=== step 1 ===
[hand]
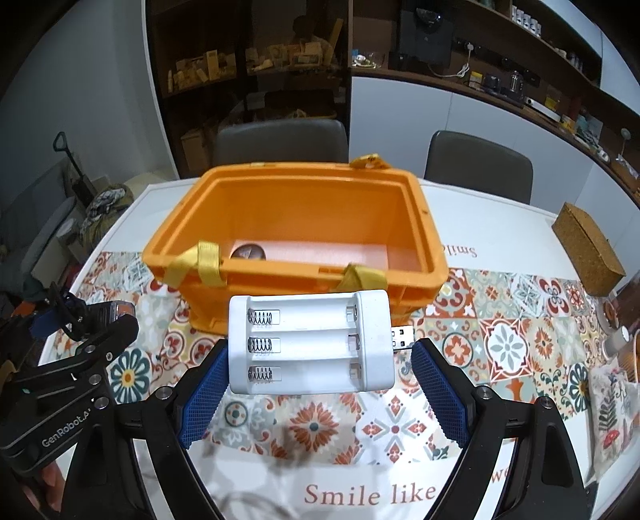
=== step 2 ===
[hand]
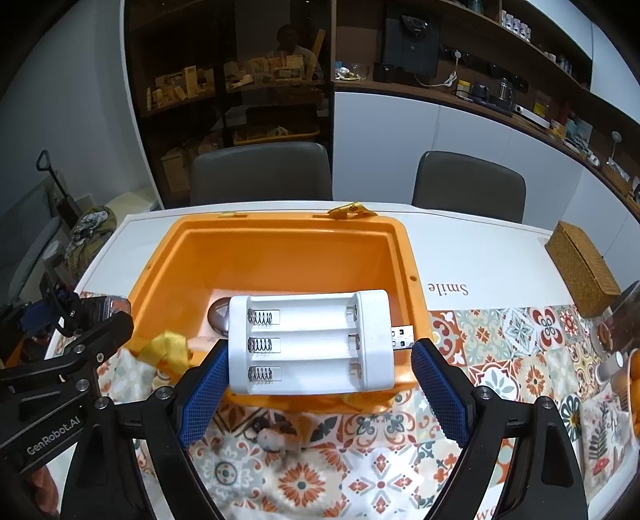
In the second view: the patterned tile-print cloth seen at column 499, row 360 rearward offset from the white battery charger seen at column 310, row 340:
19 cm
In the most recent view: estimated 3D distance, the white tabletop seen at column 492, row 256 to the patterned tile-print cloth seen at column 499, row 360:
25 cm
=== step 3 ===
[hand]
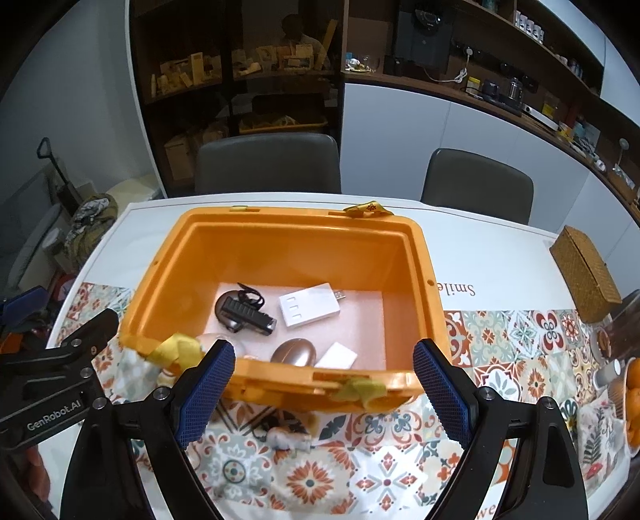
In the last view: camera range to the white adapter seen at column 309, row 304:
33 cm
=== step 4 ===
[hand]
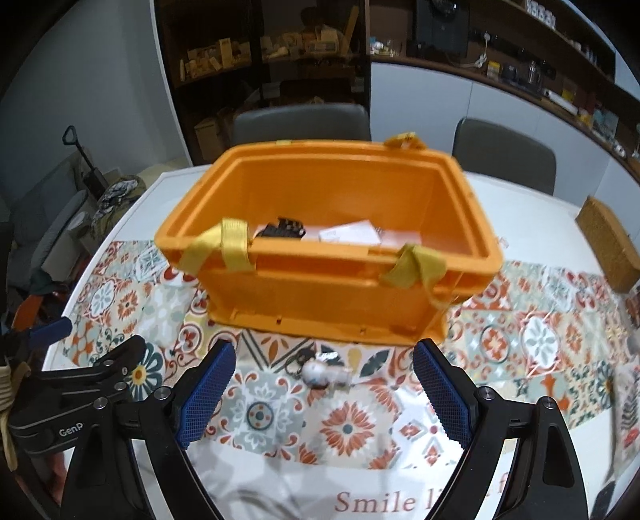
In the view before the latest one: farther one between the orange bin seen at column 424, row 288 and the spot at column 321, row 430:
the spot at column 321, row 430
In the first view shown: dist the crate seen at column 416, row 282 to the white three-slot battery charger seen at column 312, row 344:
11 cm
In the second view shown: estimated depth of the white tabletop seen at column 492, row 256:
45 cm
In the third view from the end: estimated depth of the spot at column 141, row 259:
44 cm
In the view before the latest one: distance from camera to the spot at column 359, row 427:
26 cm
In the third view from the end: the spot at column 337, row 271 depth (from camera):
33 cm
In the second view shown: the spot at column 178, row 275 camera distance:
27 cm
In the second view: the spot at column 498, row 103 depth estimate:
77 cm
